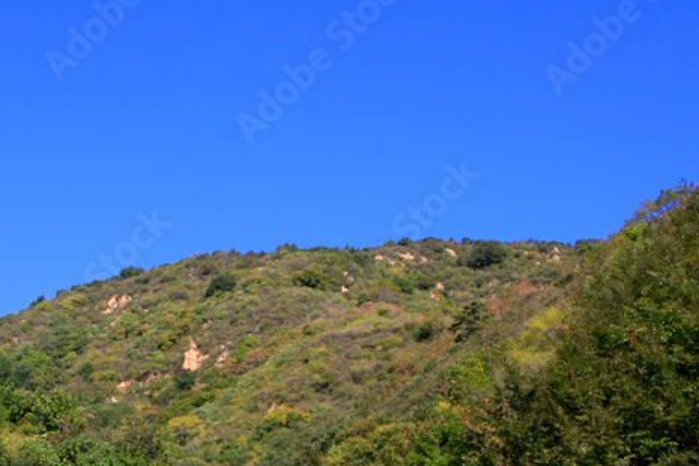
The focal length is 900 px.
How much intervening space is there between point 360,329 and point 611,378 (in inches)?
1710

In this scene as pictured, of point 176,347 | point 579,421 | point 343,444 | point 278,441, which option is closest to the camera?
point 579,421

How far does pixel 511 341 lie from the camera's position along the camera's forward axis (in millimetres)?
32172

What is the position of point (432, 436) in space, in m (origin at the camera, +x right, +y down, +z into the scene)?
(2.28, 5.77, 25.62)

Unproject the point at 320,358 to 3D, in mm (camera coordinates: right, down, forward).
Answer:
(-1964, 8392, 59779)

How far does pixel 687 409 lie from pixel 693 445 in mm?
779

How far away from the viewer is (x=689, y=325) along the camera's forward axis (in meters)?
22.4

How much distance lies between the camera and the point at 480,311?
4475 cm

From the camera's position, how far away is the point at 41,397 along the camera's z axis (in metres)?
35.1

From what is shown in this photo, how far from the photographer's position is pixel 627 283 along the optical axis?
89.2 feet

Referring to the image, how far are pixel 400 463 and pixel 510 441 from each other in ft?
15.5

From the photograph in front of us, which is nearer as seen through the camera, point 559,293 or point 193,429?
point 559,293

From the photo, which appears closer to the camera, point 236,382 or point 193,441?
point 193,441

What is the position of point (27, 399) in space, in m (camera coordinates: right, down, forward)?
(-12.60, 6.52, 33.68)

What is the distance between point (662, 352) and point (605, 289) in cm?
640

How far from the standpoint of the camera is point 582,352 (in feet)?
78.2

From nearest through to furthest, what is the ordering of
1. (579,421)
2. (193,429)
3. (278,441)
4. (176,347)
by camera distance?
(579,421), (278,441), (193,429), (176,347)

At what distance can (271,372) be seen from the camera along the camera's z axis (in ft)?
202

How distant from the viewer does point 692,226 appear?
29.2 meters

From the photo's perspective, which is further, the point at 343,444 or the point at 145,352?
the point at 145,352

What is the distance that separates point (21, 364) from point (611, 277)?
47.6m

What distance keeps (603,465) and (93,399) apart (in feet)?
163

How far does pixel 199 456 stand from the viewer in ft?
155
